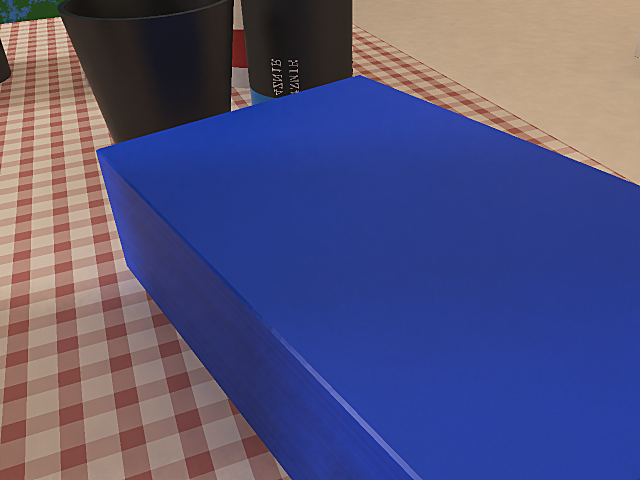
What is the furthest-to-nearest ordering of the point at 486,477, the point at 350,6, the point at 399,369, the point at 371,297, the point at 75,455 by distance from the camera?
the point at 350,6 → the point at 75,455 → the point at 371,297 → the point at 399,369 → the point at 486,477

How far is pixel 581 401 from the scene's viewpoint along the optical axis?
118 millimetres

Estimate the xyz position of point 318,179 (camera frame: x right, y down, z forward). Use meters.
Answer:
(-0.001, -0.020, 0.198)

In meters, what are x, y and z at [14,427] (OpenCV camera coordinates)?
(-0.096, 0.059, 0.187)

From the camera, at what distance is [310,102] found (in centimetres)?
25.6

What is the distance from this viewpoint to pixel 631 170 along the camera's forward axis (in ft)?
5.707

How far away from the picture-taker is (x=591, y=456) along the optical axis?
0.354ft

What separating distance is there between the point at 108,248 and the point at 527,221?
0.183 m

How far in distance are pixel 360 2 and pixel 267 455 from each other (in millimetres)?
3745

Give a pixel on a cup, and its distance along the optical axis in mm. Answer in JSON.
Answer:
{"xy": [153, 60], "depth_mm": 272}

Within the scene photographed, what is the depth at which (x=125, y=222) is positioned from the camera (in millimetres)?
227

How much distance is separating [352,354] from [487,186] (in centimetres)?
8.6

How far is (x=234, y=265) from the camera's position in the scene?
0.160 metres

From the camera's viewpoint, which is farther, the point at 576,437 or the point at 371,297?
the point at 371,297

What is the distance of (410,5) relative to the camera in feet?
11.457

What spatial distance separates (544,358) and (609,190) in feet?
0.270

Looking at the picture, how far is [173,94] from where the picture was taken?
286mm

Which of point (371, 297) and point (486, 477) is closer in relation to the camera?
point (486, 477)
